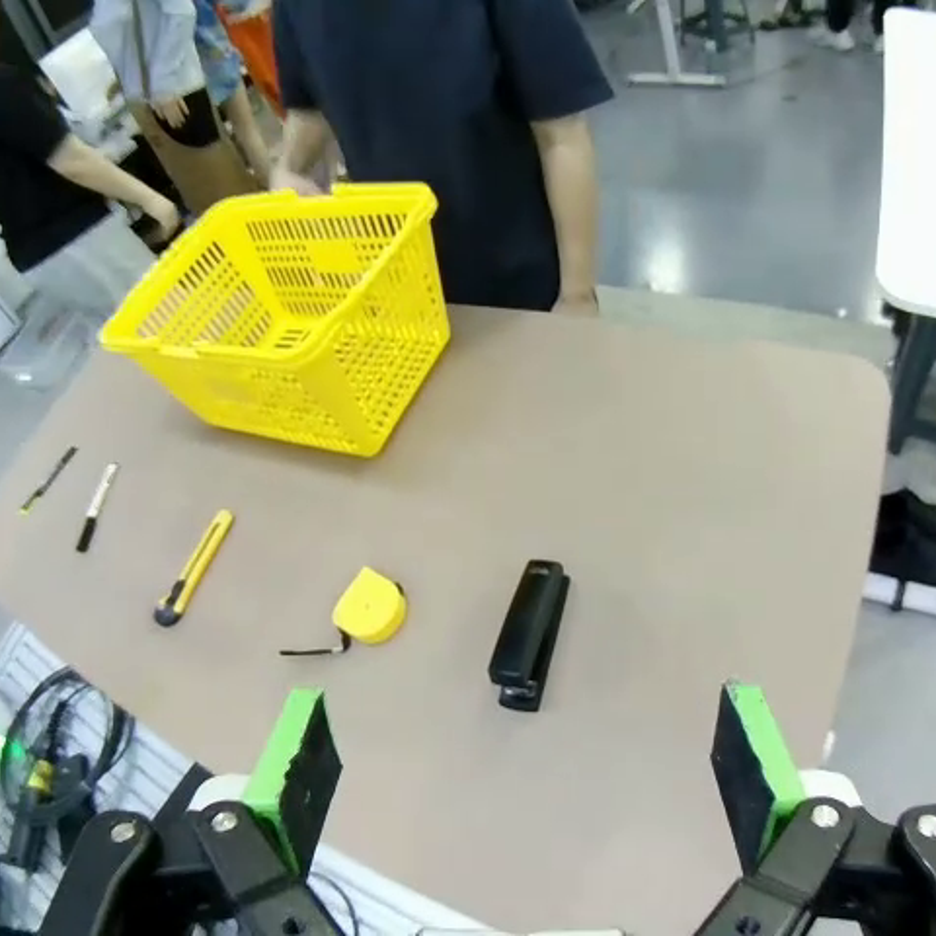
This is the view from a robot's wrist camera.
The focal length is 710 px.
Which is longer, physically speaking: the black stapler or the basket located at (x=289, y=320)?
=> the basket
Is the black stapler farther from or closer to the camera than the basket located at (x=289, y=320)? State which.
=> closer
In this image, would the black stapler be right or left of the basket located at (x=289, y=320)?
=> right
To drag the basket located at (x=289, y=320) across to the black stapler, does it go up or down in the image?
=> down
